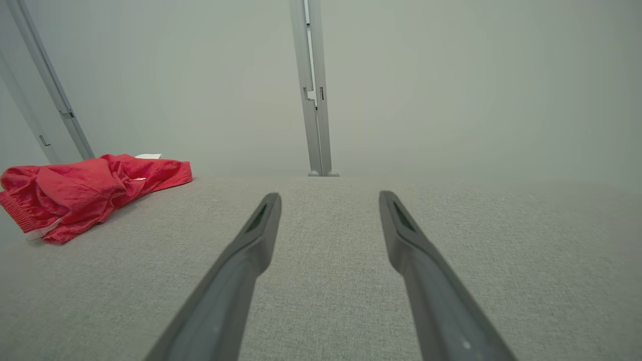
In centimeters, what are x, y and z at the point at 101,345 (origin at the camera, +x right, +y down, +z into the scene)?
(-20.3, 15.4, 21.7)

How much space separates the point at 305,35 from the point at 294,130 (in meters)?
0.266

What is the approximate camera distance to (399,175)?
76.7cm

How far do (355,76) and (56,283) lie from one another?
70.5cm

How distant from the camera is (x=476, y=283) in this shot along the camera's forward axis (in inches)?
9.27

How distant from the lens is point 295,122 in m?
0.771

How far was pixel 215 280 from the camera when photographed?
6.7 centimetres

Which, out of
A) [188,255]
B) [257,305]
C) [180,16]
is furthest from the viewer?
[180,16]

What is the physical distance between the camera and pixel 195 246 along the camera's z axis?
318 mm

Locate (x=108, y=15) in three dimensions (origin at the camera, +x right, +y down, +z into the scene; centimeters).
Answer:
(-68.3, -52.8, 75.4)

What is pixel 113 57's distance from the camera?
2.675 feet

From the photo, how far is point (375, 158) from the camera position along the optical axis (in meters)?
0.762

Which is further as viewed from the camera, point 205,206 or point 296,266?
point 205,206

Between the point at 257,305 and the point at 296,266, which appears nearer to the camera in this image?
the point at 257,305

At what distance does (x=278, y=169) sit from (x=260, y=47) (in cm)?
37.9

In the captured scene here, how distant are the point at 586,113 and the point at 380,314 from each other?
2.508 feet

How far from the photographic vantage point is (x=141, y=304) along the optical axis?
0.249m

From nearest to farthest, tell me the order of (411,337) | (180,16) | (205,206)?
(411,337) < (205,206) < (180,16)

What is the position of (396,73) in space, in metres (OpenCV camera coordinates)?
(0.201, -0.279, 0.647)

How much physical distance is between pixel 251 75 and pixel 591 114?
35.74 inches

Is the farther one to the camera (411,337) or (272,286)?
(272,286)

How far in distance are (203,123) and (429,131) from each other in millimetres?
727

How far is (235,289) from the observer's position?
6.8 cm
